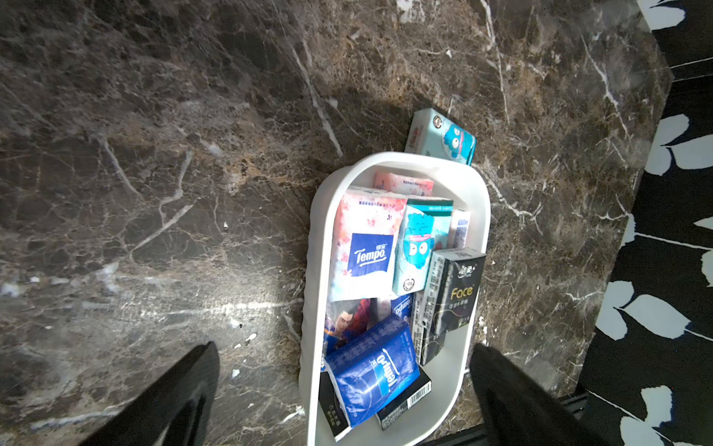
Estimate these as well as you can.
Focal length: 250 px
The range from the camera to the white pack @ 368,251 is 173 millimeters.
In this photo, of point 589,120 and the teal cartoon pack @ 418,248, the more distant one is point 589,120.
From where the picture was taken, the blue pack @ 370,370 is about 195 millimeters away.
Measured from the camera, point 358,319 is 220 millimeters away.
The range from the camera to the black pack @ 459,288 is 201 millimeters.
